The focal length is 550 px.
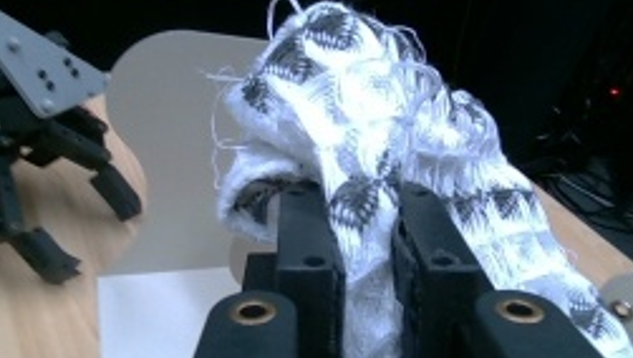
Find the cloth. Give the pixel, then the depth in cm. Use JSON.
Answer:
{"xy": [369, 119], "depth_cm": 9.7}

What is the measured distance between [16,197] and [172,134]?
0.342 ft

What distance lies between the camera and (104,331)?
325 mm

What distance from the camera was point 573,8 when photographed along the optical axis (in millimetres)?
1515

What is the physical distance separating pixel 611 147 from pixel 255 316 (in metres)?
2.236

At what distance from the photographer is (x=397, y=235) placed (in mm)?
87

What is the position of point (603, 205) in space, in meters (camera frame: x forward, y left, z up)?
(1.920, -1.004, -0.093)

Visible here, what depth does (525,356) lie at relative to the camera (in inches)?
2.36

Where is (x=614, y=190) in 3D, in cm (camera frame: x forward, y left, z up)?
(183.7, -99.4, -3.8)

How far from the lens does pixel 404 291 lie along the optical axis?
8.3 centimetres

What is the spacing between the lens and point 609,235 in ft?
5.854

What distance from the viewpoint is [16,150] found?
1.088ft

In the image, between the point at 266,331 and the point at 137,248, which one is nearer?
the point at 266,331

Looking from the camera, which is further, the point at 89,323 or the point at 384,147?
the point at 89,323

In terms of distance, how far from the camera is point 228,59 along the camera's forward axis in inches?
11.51

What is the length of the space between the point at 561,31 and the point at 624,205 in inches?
22.91

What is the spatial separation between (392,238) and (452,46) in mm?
1680

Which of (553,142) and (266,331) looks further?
(553,142)
